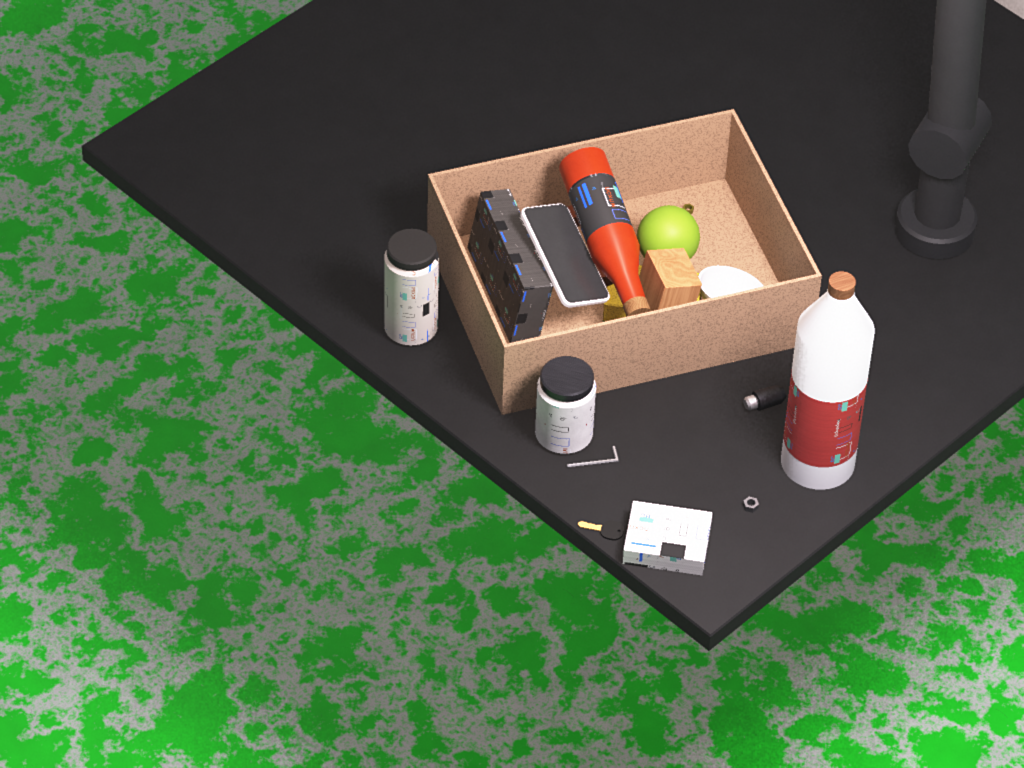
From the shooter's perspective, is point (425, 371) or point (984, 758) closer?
point (425, 371)

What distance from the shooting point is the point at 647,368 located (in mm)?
4433

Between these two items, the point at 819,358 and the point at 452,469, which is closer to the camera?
the point at 819,358

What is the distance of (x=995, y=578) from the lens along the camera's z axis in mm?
5393

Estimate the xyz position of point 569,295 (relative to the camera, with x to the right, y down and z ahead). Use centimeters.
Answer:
(6.9, -10.6, 441.2)

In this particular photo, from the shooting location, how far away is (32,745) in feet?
16.885

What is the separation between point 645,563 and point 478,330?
0.379m

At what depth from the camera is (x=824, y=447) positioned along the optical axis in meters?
4.287

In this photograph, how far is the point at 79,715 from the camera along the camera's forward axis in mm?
5183

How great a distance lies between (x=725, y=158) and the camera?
465.4 centimetres

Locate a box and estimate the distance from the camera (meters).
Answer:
[667, 538], 4.253 meters

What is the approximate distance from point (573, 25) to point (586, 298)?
1.913 feet

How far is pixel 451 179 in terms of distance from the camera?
178.00 inches

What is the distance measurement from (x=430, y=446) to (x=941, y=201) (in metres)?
1.224

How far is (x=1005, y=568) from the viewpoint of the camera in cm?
540.7

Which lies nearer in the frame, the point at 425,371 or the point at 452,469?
the point at 425,371

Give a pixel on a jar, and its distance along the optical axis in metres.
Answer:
[565, 405], 4.302 metres

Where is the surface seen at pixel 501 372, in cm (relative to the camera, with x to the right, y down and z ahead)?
(-1.2, -1.4, 436.3)

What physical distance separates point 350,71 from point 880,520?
1.176m
